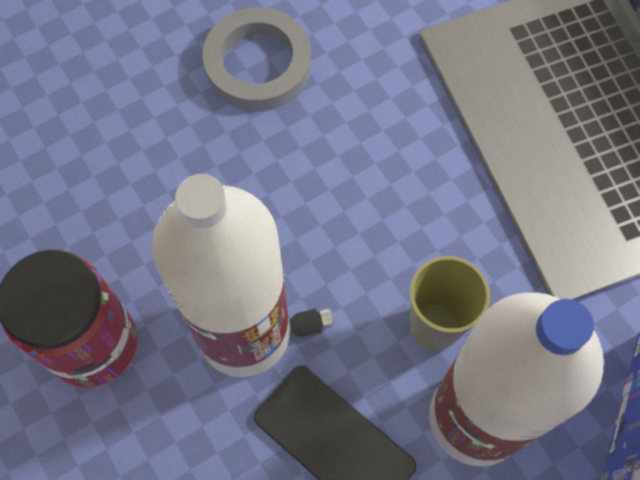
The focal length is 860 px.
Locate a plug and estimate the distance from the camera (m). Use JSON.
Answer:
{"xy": [311, 322], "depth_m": 0.794}

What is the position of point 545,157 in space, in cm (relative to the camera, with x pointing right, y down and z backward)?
(22.8, -8.3, -86.7)

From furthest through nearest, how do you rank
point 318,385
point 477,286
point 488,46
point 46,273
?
point 488,46, point 318,385, point 477,286, point 46,273

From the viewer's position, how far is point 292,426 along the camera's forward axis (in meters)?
0.77

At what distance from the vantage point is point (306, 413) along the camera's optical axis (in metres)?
0.78

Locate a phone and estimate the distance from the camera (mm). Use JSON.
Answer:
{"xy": [329, 432], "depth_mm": 772}

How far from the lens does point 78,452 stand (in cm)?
77.4

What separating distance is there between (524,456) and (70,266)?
1.408ft

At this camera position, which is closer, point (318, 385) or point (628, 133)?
point (318, 385)

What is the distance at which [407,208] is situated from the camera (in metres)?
0.86

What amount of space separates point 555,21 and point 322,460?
1.725 feet

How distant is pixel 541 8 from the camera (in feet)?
3.06

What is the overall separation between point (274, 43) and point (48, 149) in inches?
10.40

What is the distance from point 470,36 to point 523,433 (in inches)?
18.95

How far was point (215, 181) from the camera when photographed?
528mm

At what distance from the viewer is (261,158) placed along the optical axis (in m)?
0.88

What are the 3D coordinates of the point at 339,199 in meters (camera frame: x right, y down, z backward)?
(0.020, -0.041, -0.864)

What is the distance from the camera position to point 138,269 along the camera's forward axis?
837mm

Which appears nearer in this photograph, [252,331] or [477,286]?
[252,331]
